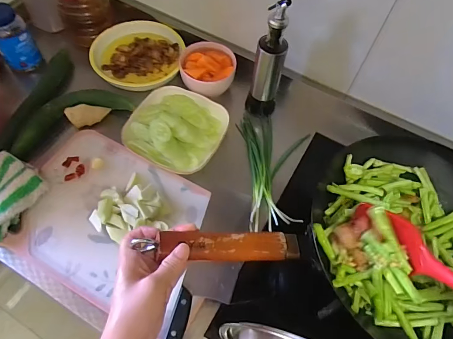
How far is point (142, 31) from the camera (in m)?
0.718
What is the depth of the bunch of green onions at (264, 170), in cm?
64.2
